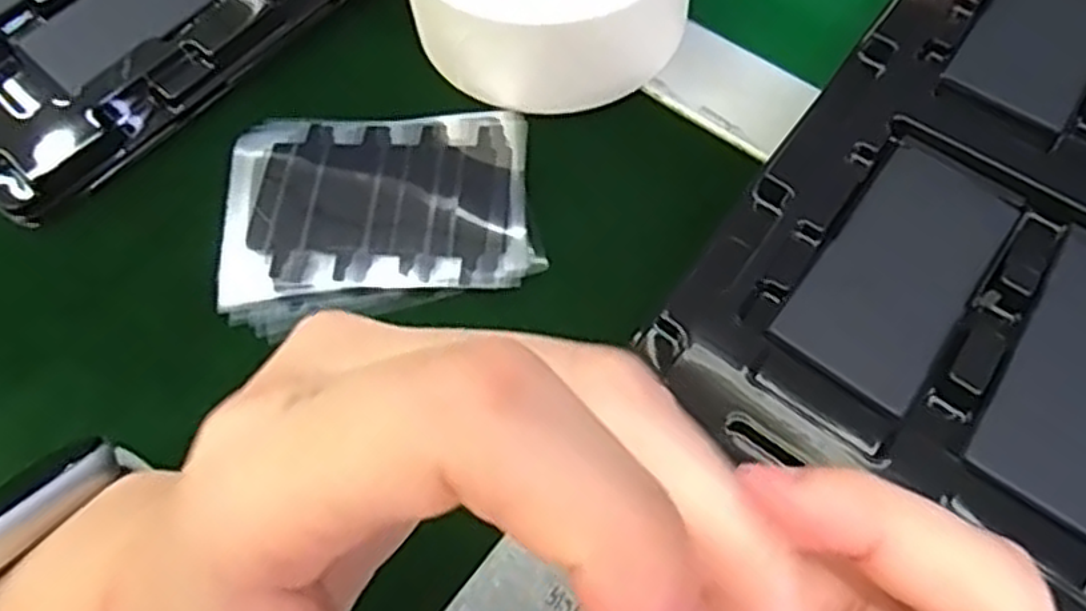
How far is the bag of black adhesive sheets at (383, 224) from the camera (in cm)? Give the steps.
Edge pixels: (219, 243), (527, 197)
Actual span ≈ 11.2 cm
Apparent span = √((527 - 219)² + (243 - 197)²) = 311 px
Focal length ≈ 880 px
Distance from the camera = focal length × actual span / apparent span = 880 × 11.2 / 311 = 31.7 cm
